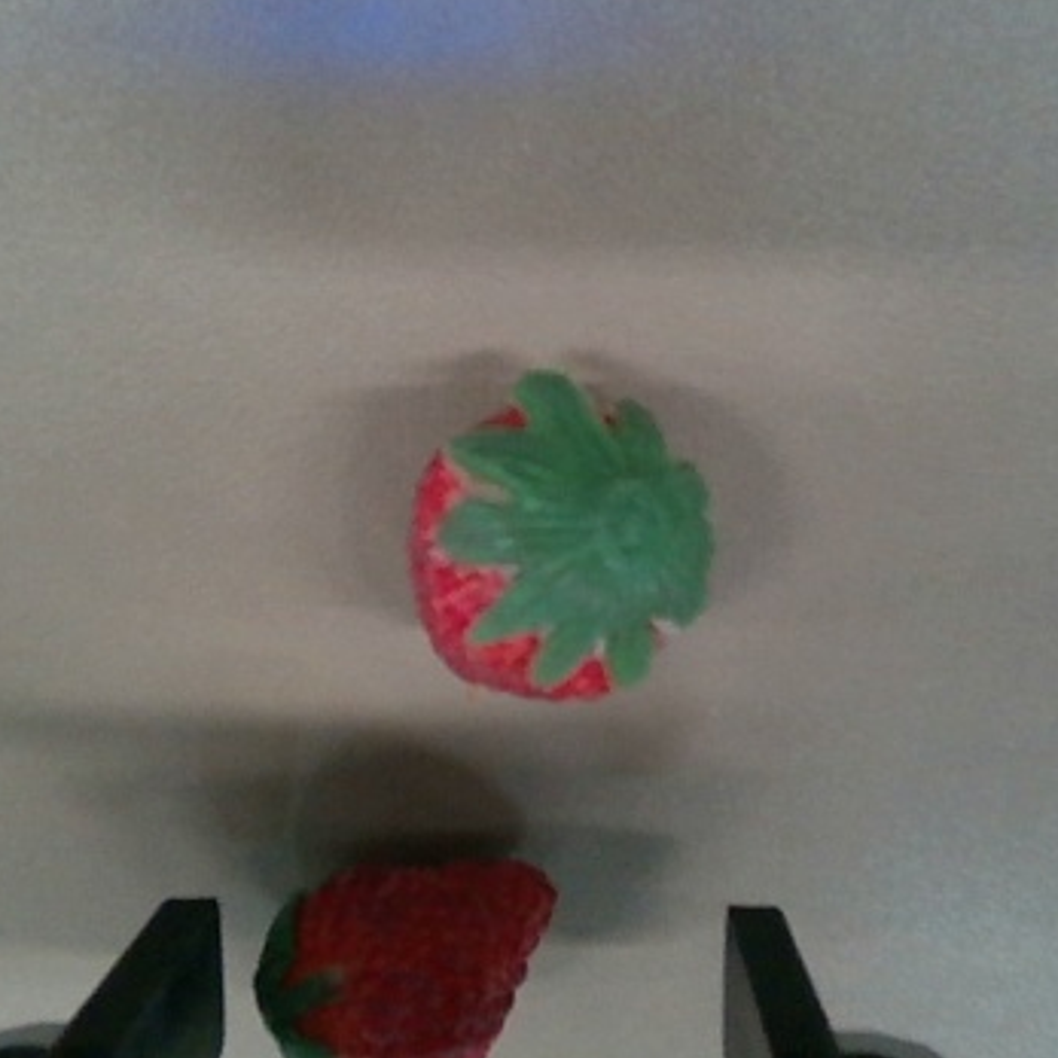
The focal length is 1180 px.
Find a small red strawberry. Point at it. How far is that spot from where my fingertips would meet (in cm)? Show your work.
Where the fingertips would meet: at (481, 955), depth ≈ 16.4 cm
Small red strawberry: at (391, 965), depth ≈ 14.5 cm
Ahead = object depth − fingertip depth = 14.5 − 16.4 = -1.9 cm
Right of the fingertips ≈ -1.0 cm
Down from the fingertips ≈ -0.6 cm
Distance = √(ahead² + right² + down²) = √((-1.9)² + (-1.0)² + (-0.6)²) = 2.2 cm
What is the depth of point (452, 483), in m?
0.11
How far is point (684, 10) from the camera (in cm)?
11.1
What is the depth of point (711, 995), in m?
0.18
